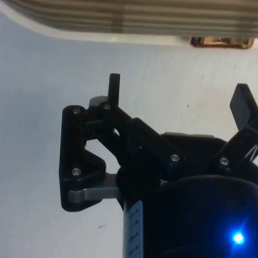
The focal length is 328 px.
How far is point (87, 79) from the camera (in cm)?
40.5
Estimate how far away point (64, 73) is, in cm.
40.1
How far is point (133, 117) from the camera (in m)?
0.430
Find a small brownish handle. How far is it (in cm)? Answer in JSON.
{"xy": [221, 41], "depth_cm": 37.2}
